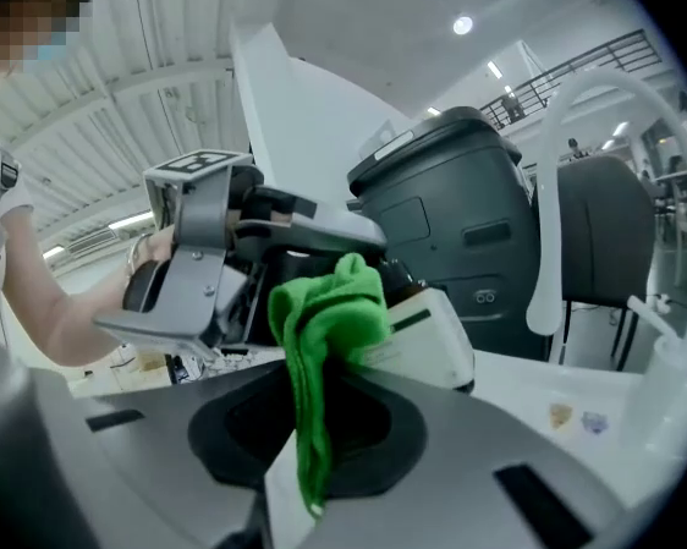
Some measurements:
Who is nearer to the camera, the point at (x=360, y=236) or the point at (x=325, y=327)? The point at (x=325, y=327).
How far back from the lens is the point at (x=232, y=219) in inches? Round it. 4 inches.
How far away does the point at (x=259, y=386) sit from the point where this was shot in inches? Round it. 3 inches.
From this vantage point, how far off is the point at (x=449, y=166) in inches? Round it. 17 inches.
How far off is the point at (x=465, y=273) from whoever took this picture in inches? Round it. 18 inches.
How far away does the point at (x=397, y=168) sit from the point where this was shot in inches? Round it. 20 inches.
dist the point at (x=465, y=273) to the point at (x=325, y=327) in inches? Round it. 20 inches.
